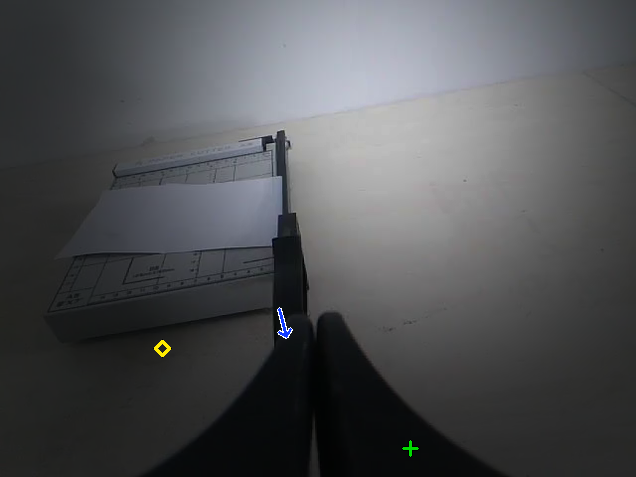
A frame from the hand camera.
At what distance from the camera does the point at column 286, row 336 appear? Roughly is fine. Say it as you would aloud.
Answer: ten centimetres
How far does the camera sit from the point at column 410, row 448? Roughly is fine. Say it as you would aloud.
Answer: seven centimetres
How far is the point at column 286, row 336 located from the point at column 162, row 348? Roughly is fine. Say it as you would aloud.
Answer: twenty-nine centimetres
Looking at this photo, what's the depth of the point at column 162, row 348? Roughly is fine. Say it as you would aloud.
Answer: thirty-six centimetres
